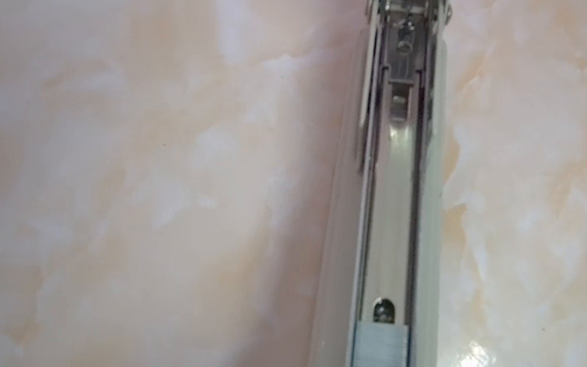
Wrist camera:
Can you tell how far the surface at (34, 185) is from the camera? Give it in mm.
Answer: 134 mm
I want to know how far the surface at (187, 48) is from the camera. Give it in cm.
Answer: 15.1 cm
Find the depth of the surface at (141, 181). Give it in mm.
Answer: 138 mm
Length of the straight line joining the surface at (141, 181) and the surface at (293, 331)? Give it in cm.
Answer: 5.9 cm
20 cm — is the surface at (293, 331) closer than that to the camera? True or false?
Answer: True
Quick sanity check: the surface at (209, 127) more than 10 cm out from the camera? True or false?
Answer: True
